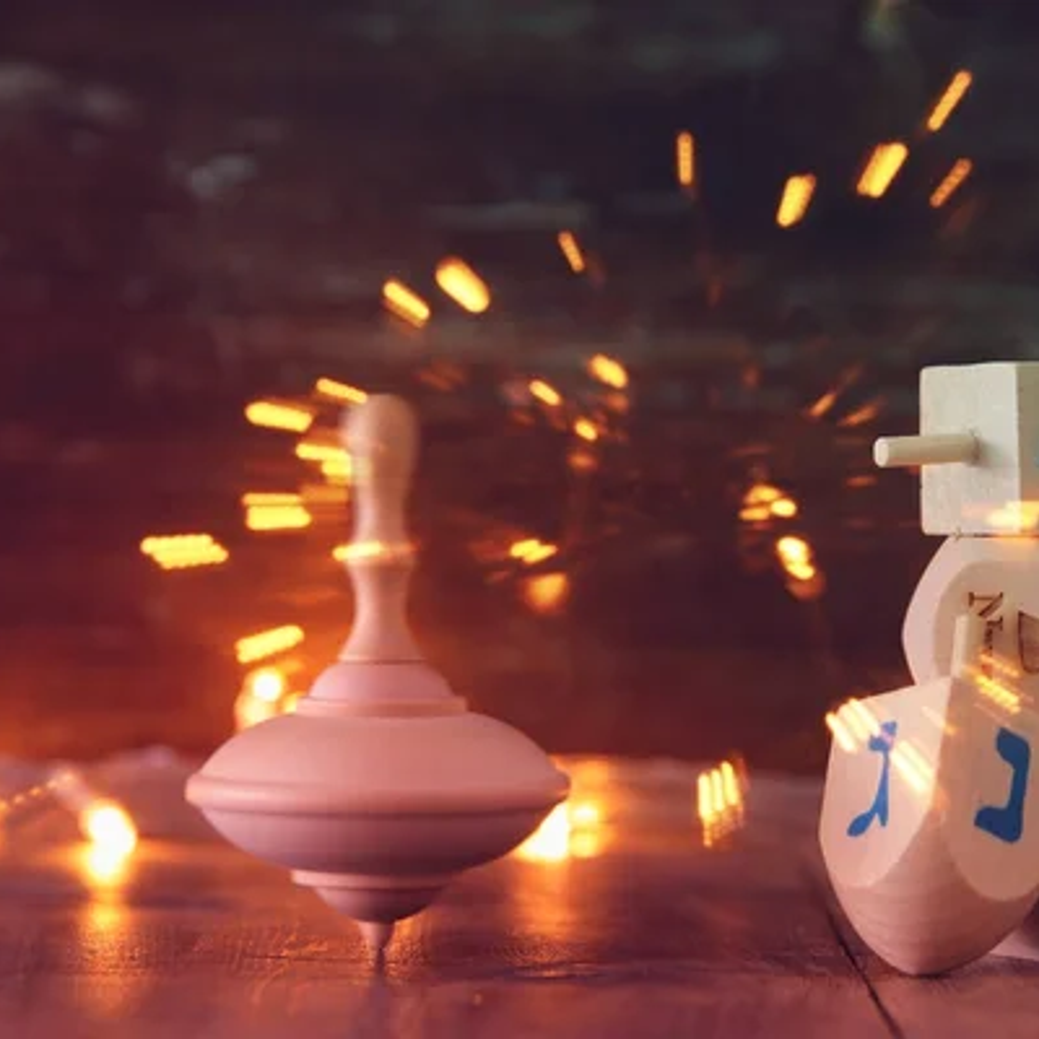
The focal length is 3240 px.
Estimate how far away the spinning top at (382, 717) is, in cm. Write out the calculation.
Opposite edges: (415, 415), (229, 843)
Real size ≈ 6.4 cm
Apparent size = √((415 - 229)² + (843 - 415)²) = 467 px
Distance = focal length · real size / apparent size = 3240 · 6.4 / 467 = 44.4 cm
